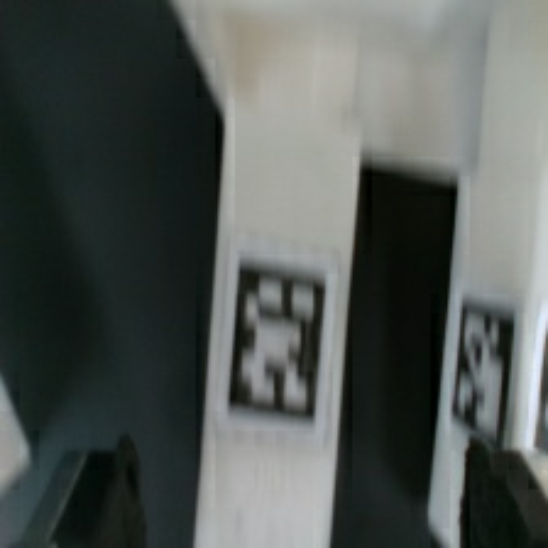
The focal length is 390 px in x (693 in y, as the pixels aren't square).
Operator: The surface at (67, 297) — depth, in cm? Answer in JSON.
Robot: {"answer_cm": 11.6}
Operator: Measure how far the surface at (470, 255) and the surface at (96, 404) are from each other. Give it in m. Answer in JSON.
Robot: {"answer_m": 0.114}
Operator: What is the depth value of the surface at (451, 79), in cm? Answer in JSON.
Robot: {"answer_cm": 11.6}
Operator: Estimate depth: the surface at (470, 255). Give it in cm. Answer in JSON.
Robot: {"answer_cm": 11.3}
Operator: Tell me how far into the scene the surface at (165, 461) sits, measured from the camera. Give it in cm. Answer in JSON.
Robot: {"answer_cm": 11.7}
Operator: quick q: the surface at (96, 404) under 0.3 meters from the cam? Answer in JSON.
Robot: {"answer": true}
